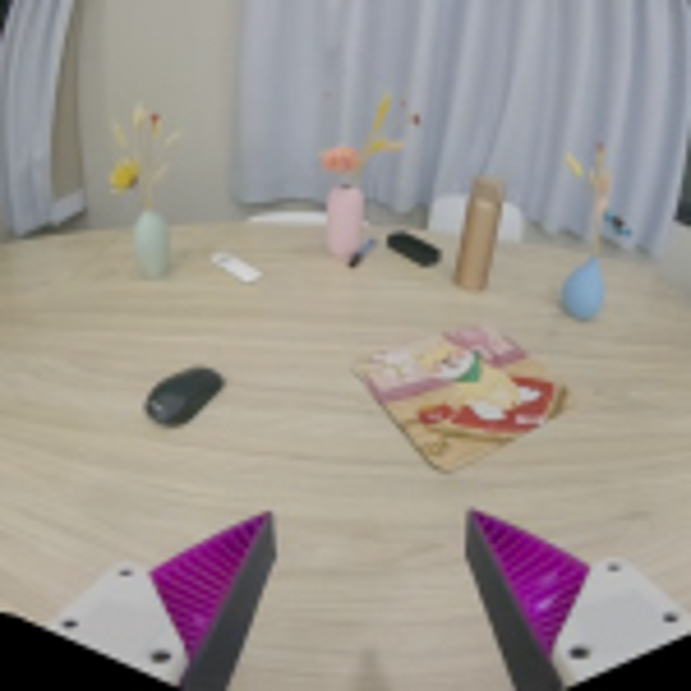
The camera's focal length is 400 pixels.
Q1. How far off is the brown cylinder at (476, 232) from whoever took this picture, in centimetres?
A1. 66.7

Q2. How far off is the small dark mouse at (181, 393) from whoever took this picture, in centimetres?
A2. 43.6

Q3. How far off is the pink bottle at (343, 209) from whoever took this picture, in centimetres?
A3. 74.2

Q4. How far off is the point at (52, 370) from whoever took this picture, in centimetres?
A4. 49.4

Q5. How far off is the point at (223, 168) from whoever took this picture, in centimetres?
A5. 126.5

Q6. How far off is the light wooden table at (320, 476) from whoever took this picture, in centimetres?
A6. 39.6

